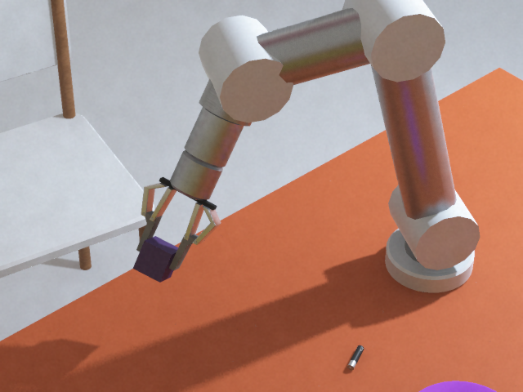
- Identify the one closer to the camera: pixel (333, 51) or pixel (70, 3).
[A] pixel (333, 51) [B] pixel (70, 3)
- A
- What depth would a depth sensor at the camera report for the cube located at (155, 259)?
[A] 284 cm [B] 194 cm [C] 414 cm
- B
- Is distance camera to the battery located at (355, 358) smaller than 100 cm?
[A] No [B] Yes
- A
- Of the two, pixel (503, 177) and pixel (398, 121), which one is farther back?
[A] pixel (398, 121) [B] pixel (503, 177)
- B
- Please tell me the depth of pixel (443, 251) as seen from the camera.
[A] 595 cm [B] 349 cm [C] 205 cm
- C
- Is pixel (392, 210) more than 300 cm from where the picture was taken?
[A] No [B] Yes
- A
